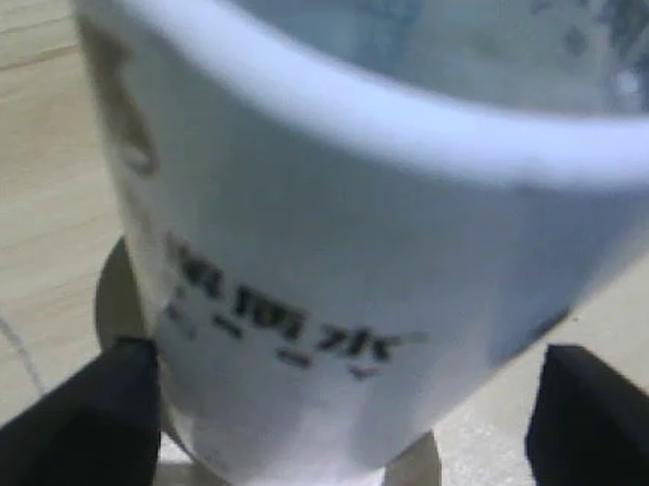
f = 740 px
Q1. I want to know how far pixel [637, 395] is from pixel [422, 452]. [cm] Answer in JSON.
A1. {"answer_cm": 9.2}

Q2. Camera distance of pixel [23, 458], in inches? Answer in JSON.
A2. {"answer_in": 3.3}

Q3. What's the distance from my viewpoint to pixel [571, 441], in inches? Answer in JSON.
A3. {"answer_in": 4.2}

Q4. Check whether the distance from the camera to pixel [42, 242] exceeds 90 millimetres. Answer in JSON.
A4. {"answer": true}

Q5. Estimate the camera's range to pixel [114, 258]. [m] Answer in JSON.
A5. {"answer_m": 0.197}

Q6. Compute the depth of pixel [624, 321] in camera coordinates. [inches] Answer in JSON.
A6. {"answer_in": 8.2}

